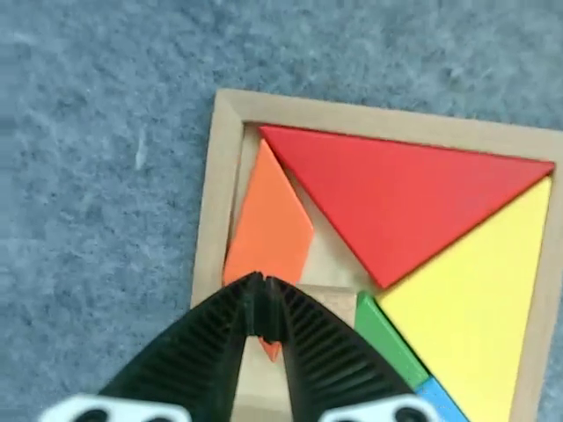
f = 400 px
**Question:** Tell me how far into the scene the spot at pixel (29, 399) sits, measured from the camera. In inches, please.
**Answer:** 5.8 in

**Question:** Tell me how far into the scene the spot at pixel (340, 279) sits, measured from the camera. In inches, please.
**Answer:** 5.4 in

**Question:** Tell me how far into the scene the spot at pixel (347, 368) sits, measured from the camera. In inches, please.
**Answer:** 3.4 in

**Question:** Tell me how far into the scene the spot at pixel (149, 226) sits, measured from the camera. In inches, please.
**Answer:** 5.6 in

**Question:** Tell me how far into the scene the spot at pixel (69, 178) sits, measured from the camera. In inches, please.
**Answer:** 5.6 in

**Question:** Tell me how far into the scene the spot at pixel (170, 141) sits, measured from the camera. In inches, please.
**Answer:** 5.5 in

